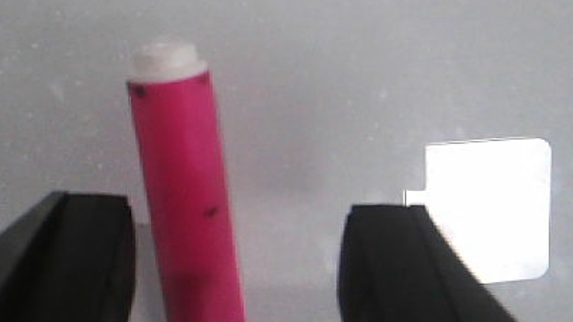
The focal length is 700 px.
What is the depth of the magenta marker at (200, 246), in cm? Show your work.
True size: about 1.4 cm
Edge pixels: (157, 253), (233, 241)
Apparent size = sqrt((233 - 157)^2 + (253 - 241)^2) = 77 px
Depth = focal length * true size / apparent size = 700 * 1.4 / 77 = 12.7 cm
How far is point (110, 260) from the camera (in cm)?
9.7
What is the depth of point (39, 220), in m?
0.10
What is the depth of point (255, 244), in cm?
14.4
